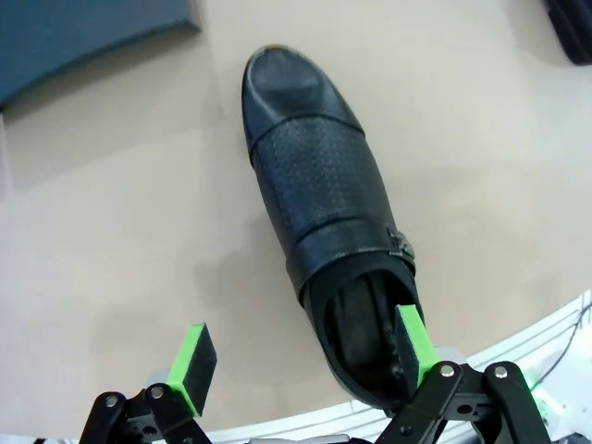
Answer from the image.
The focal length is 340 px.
From where this photo was taken, how far away is the spot at (285, 28)? Measure in cm.
Roughly 23.9 cm.
From where this photo was taken, how far away is the spot at (33, 380)? Measure in cm.
Roughly 25.9 cm.
From where this photo was taken, how far away is the spot at (187, 219)? Measure in cm.
Roughly 25.4 cm.
From where this photo was taken, how far away is the spot at (90, 82)? Measure in cm.
Roughly 22.8 cm.
From where this photo was taken, how far away is the spot at (367, 157)? Measure in cm.
Roughly 22.6 cm.
From where this photo was taken, how far away is the spot at (295, 45)? Measure in cm.
Roughly 24.2 cm.
